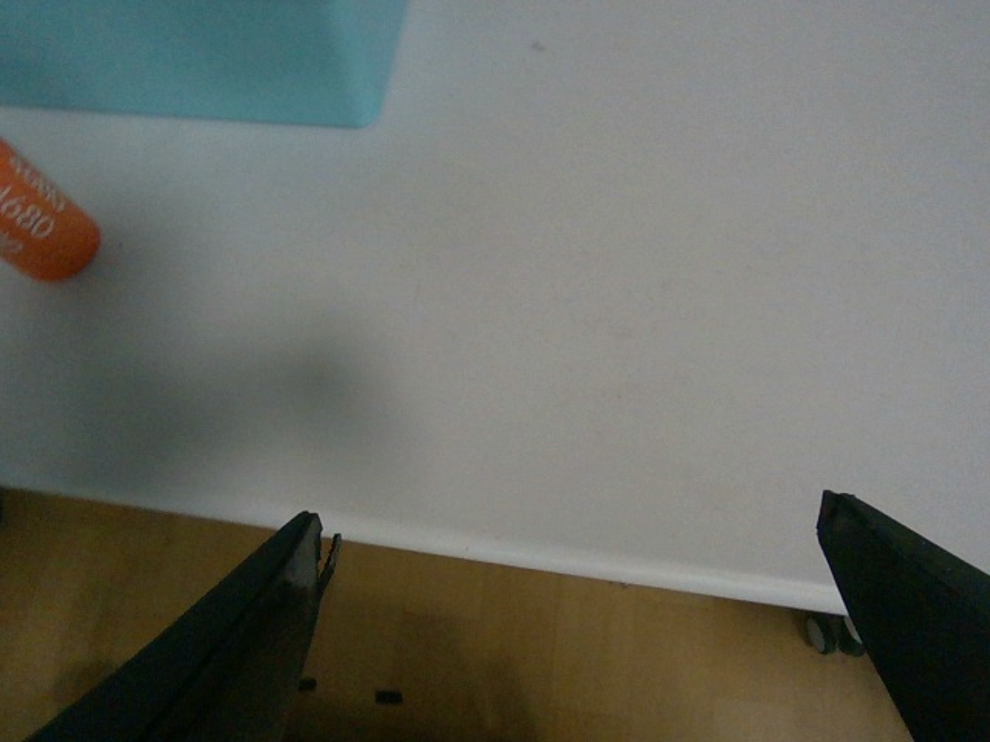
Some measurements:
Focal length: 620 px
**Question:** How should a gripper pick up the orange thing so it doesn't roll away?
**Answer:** Gently, gripping across its sides.

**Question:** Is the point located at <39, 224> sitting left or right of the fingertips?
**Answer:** I'd say left.

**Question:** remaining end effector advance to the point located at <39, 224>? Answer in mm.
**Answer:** It's 220 millimetres.

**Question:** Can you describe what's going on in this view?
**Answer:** A mostly bare white surface fills the view, with part of a light blue object at the top left and the end of an orange item with white lettering below it. Dark gripper fingers reach in from the bottom corners, and a wood-toned floor shows past the surface's edge.

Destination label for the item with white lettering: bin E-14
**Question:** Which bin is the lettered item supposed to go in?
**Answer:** E-14

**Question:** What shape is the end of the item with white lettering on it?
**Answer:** Rounded.

